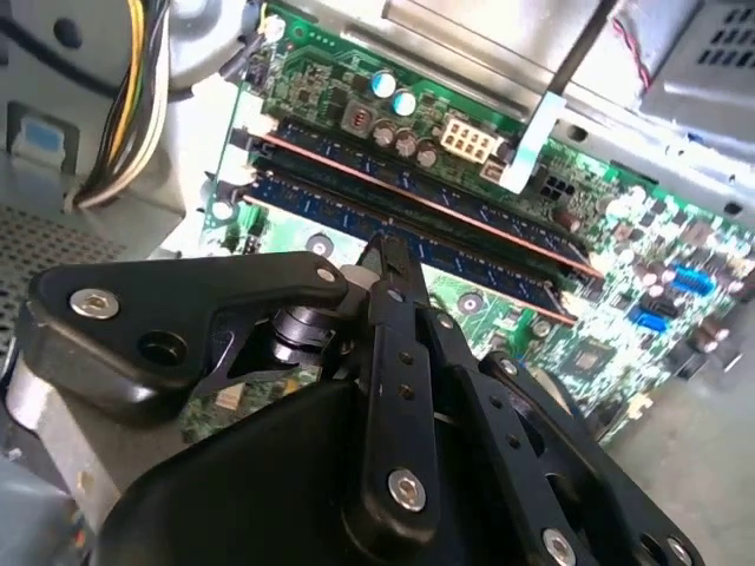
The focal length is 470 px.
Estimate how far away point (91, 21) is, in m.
0.170
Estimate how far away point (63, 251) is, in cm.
15.3
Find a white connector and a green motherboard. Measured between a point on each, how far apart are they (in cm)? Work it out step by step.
White connector: at (463, 140), depth ≈ 17.6 cm
Green motherboard: at (313, 79), depth ≈ 17.1 cm
Difference in the image plane ≈ 6.0 cm
Depth difference = 17.6 - 17.1 = 0.5 cm
Distance = √(difference in the image plane² + depth difference²) = √(6.0² + 0.5²) = 6.0 cm
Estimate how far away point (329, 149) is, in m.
0.165
